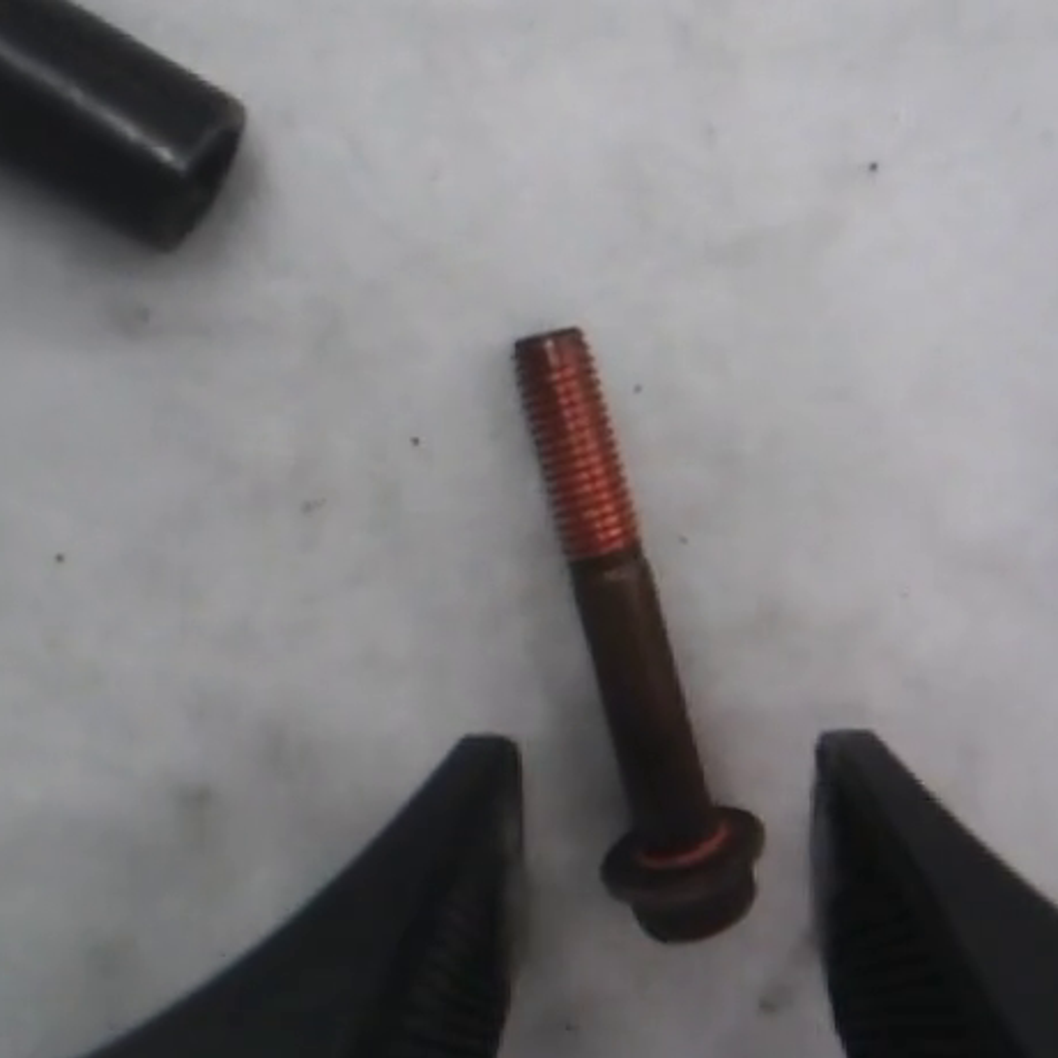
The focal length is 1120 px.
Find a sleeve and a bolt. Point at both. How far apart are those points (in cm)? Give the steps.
Sleeve: pixel (81, 104), depth ~ 10.7 cm
Bolt: pixel (633, 668), depth ~ 13.3 cm
Offset across the image ~ 7.7 cm
Depth offset = 13.3 - 10.7 = 2.6 cm
Total distance = sqrt(offset across the image**2 + depth offset**2) = sqrt(7.7**2 + 2.6**2) = 8.1 cm
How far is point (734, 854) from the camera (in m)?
0.134
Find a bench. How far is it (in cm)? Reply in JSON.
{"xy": [967, 231], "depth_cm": 14.4}
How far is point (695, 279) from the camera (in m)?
0.137
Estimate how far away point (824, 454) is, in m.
0.144
